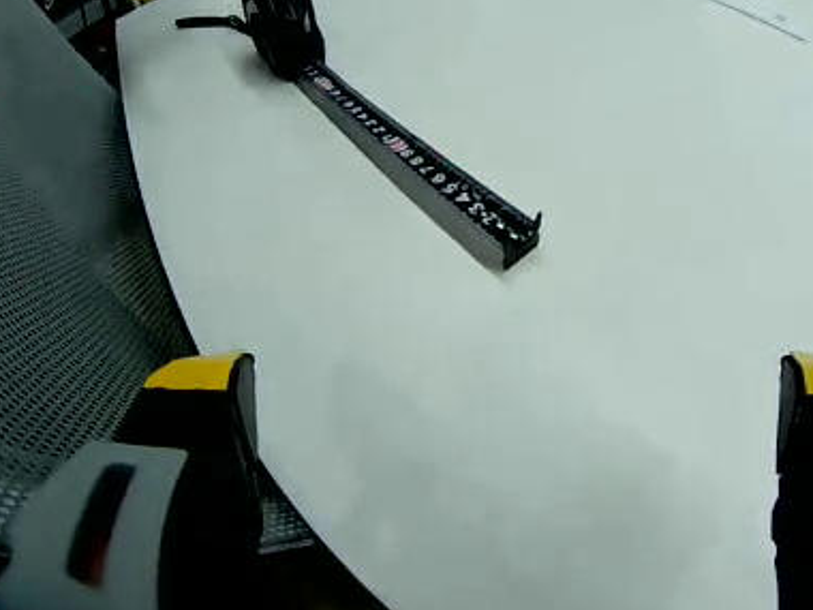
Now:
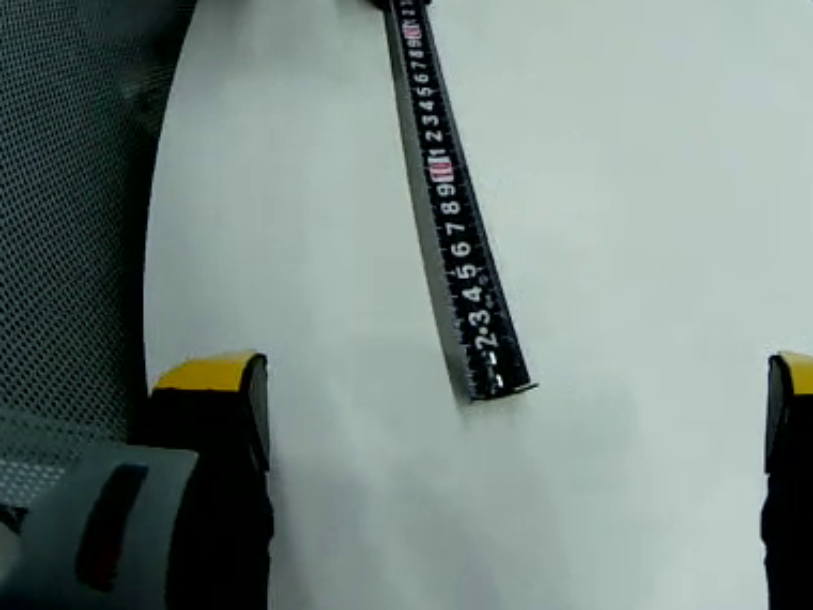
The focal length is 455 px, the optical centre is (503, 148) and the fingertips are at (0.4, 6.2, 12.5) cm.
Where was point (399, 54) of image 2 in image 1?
[323, 97]
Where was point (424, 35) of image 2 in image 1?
[334, 81]
